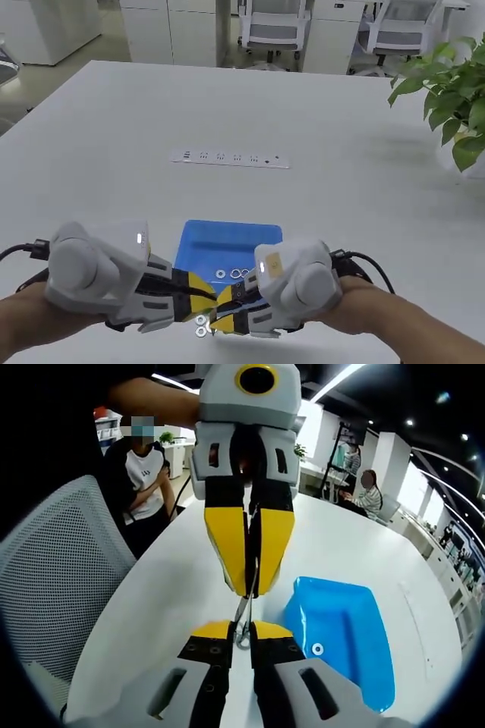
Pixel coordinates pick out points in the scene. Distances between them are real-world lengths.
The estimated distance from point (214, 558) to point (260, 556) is 17.4 centimetres.
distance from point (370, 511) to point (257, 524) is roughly 214.7 centimetres
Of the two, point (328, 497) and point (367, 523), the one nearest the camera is point (367, 523).
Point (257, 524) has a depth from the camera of 8.7 centimetres.
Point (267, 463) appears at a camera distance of 9.5 centimetres.
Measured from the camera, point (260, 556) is 8.1 centimetres away.
